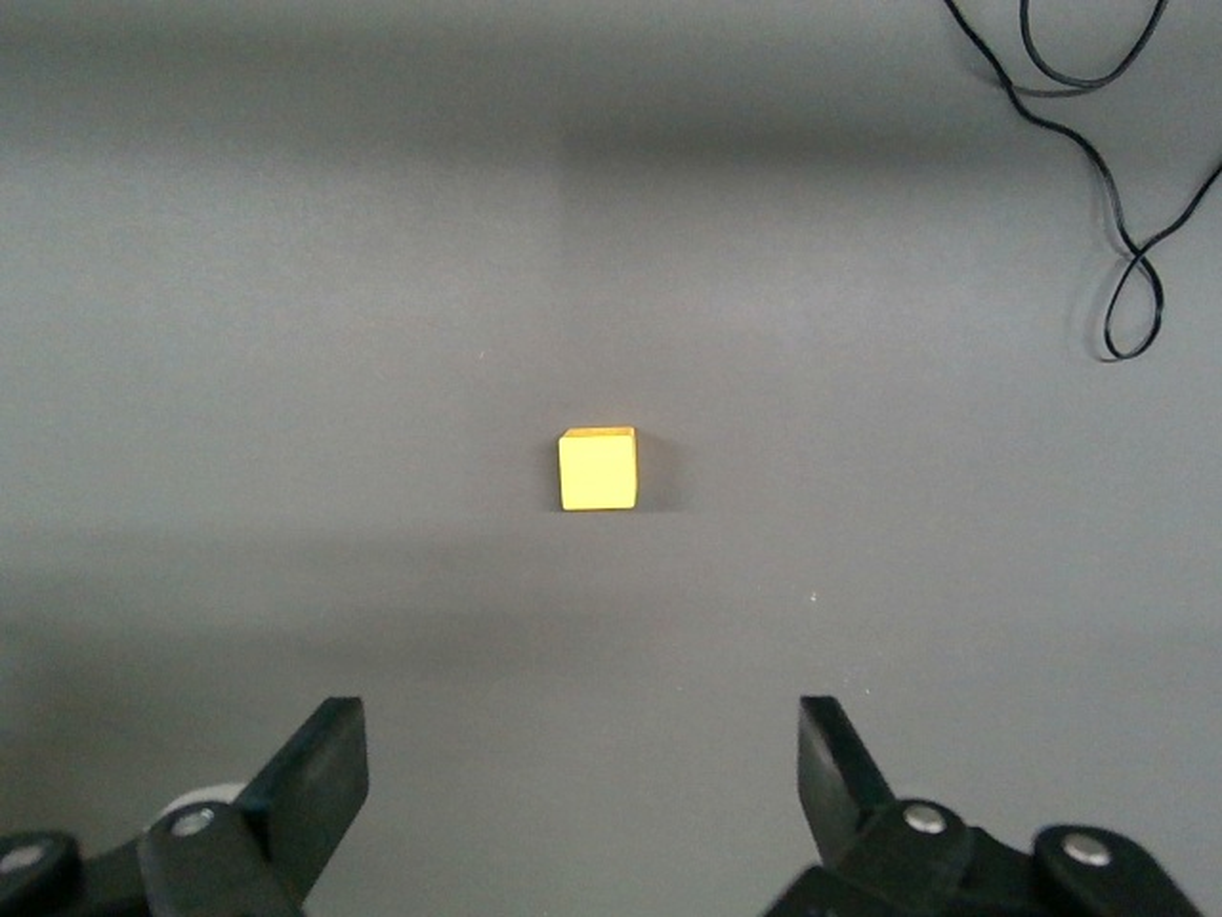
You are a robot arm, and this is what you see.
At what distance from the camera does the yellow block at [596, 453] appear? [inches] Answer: 19.8 inches
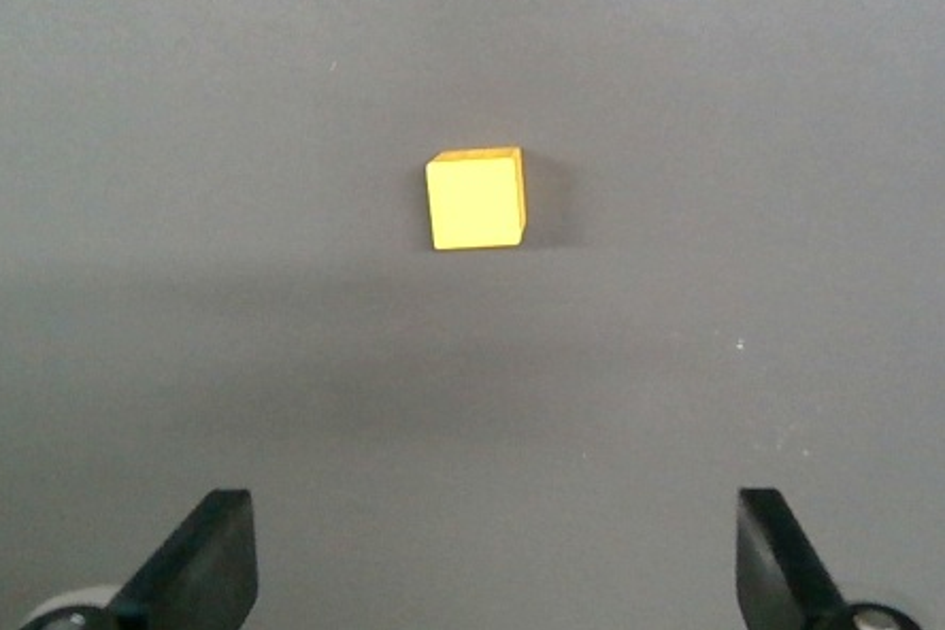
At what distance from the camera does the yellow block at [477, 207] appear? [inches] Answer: 18.3 inches
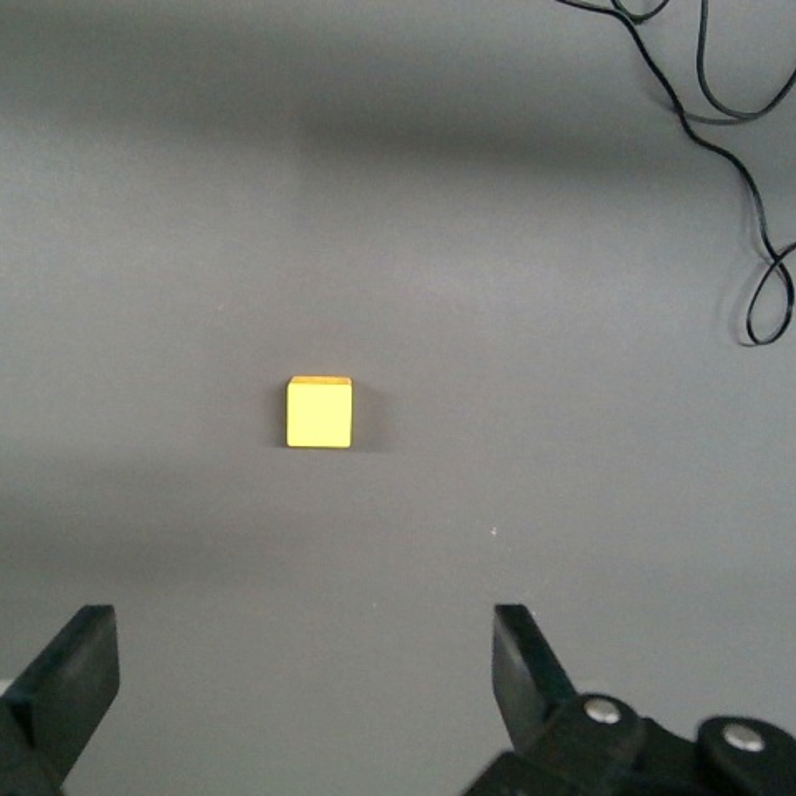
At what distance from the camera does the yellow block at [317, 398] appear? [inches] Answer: 19.8 inches
